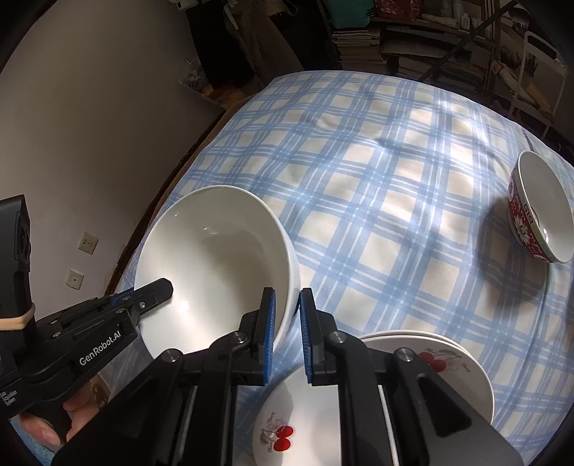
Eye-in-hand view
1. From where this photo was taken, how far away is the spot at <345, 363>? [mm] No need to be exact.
64 mm
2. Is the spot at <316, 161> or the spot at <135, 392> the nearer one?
the spot at <135, 392>
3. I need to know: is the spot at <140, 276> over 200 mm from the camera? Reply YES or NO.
NO
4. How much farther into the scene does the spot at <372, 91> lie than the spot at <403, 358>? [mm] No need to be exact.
195 mm
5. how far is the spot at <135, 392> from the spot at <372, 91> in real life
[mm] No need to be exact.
383 mm
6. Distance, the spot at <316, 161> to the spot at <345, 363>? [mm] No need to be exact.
209 mm
